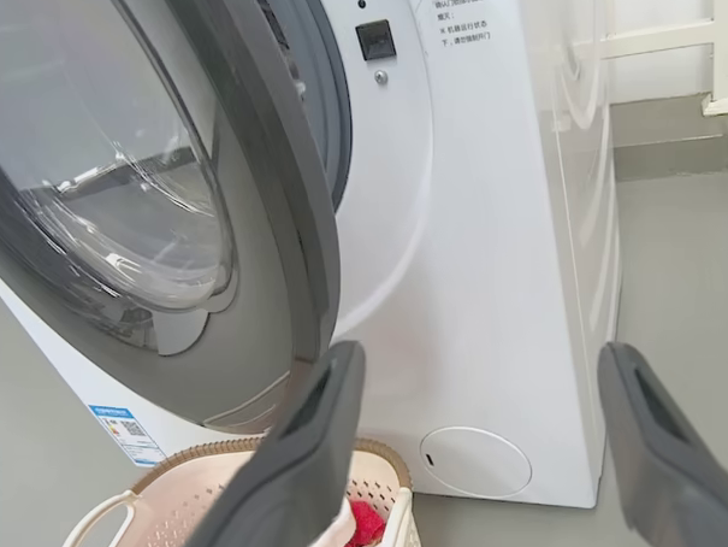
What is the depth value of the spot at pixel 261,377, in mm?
I'd estimate 389 mm.
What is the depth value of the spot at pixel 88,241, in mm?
I'd estimate 552 mm.
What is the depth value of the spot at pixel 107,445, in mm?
I'd estimate 915 mm.
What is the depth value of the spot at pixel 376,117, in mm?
I'd estimate 401 mm.
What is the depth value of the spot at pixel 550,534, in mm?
I'd estimate 550 mm.
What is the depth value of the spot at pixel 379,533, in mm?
I'd estimate 561 mm.
